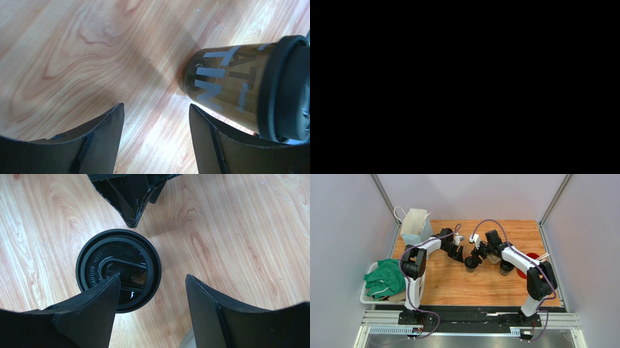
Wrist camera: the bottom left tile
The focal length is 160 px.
* **the takeout coffee at (118, 257) forward offset from the gripper tips along the tool axis:** 1.5cm
* **hand lateral shift for the takeout coffee at (118, 257):** left by 3.3cm
